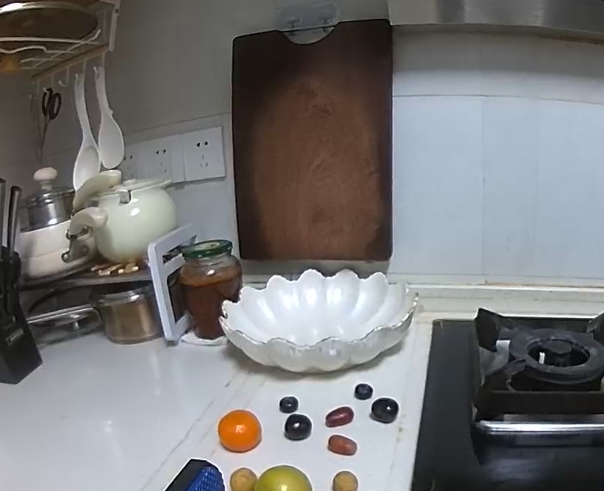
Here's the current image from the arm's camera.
The point at (180, 137) is at a depth of 83 centimeters.
The distance from the camera to the point at (529, 182) is 67 centimeters.
From the point at (223, 316) to the point at (529, 182) it is 51 centimeters.
A string stretched from the point at (475, 100) to the point at (119, 320) would measure 68 centimeters.
From the lens, the point at (261, 81) is about 74 centimeters away.
From the look of it, the point at (475, 100) is 66 centimeters from the camera.
